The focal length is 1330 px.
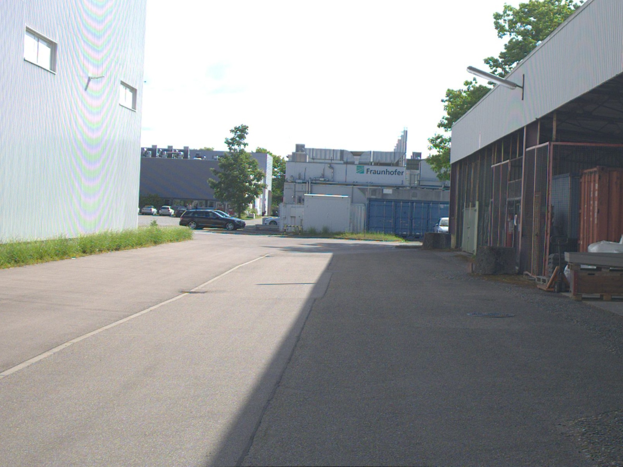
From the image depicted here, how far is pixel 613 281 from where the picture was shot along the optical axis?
2408 cm

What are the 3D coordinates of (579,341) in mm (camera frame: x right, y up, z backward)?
(3343, -1339, -16590)

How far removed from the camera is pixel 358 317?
19222mm

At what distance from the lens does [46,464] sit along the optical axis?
8073 millimetres

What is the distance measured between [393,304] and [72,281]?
23.8 ft

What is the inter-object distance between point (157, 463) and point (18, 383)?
4311 mm

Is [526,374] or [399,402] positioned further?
[526,374]

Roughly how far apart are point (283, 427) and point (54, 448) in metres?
1.67

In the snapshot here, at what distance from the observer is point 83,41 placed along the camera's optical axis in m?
46.0

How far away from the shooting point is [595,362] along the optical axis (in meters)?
14.2

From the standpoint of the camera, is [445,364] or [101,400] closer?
[101,400]

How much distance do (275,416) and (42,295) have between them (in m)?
12.7

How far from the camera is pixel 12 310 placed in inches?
748

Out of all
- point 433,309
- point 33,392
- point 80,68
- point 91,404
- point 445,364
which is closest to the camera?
point 91,404

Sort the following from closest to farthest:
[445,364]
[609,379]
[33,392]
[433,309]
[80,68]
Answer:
1. [33,392]
2. [609,379]
3. [445,364]
4. [433,309]
5. [80,68]

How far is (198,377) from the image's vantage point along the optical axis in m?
12.3

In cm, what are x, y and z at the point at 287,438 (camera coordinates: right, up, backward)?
(-16, -139, -908)

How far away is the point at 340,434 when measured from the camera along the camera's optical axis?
9349 millimetres

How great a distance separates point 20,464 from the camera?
26.9ft

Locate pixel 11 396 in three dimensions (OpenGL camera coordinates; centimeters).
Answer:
(-248, -134, -1106)

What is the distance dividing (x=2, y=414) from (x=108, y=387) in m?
1.77

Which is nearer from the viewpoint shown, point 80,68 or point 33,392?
point 33,392

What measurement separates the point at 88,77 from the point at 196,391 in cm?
3707
